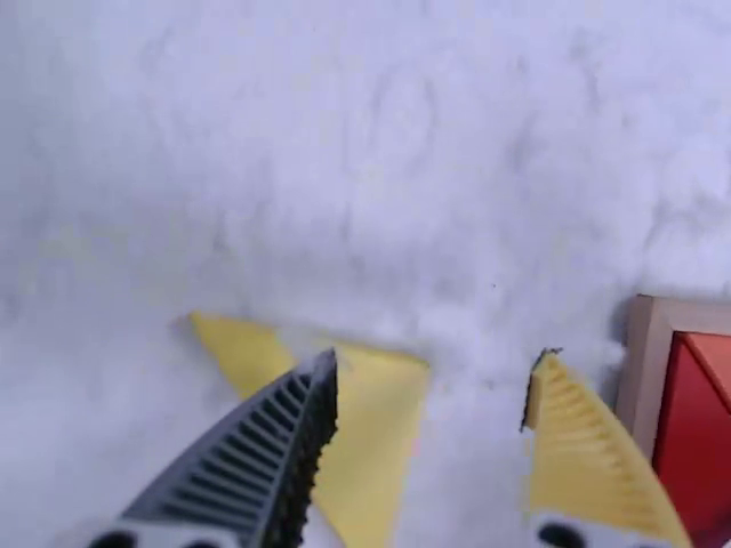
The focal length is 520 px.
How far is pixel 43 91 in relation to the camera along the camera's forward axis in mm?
125

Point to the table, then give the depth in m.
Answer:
(366, 171), 0.145 m

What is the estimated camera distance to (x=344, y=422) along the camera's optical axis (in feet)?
0.487

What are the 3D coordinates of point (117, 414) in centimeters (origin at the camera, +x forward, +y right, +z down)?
(14.2, -6.4, 4.0)

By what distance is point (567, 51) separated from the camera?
149 mm

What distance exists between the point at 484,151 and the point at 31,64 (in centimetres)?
11.9

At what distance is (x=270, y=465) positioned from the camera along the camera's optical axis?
0.302ft

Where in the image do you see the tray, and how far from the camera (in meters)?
(642, 365), 0.148 meters

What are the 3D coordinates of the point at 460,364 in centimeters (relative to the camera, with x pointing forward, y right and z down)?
(15.4, 3.2, 2.9)

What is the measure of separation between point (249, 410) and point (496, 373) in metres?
0.083

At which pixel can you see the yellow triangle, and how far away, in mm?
[366, 445], 150 mm

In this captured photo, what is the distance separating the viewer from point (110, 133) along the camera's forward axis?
0.130m

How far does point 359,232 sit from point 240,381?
0.175 ft

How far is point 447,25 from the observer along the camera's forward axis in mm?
143

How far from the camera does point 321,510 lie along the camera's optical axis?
0.498 ft

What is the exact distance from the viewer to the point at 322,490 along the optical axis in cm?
15.0

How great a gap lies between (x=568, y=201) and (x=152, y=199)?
4.67 inches
